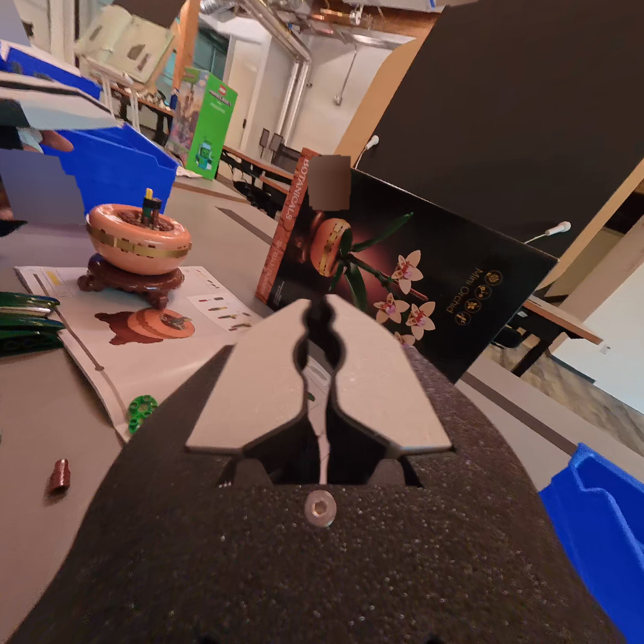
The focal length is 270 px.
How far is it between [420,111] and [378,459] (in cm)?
44.0

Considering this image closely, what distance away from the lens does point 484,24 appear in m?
0.327

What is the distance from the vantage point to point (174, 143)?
0.883m

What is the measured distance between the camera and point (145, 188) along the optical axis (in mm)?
371

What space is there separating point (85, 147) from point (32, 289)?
193 mm

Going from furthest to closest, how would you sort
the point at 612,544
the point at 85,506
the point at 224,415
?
the point at 85,506
the point at 612,544
the point at 224,415

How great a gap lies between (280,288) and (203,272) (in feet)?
0.374

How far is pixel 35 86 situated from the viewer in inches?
7.71

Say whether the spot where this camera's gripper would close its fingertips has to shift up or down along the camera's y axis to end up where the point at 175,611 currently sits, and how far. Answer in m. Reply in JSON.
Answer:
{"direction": "down", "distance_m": 0.051}

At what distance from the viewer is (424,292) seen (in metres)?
0.250

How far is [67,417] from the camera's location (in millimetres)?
157

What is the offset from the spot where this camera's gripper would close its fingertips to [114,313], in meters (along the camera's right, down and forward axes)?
(-0.181, 0.003, 0.095)

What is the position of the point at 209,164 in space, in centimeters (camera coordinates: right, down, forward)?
(-36.1, -50.8, 86.9)

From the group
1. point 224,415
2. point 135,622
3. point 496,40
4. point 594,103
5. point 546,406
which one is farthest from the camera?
point 546,406

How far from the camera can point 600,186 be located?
0.889 ft

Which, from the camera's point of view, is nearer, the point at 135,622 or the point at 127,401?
the point at 135,622

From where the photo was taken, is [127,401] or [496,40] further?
[496,40]

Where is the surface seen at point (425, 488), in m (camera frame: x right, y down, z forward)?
(0.021, 0.034, 0.056)

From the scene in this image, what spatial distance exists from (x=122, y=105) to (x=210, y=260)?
450.2cm

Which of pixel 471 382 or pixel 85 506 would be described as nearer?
pixel 85 506

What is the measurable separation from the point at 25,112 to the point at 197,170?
31.07 inches

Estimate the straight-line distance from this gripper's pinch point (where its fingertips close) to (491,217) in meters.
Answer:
0.284

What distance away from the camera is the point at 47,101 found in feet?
0.601

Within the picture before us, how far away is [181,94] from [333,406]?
1.160 m

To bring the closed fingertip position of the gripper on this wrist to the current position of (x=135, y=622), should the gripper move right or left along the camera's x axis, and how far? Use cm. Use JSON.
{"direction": "left", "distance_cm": 2.5}

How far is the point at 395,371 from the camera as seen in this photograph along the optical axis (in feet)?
0.275

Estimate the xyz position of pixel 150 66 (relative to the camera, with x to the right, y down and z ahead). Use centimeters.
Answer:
(-50.9, -76.0, 80.3)
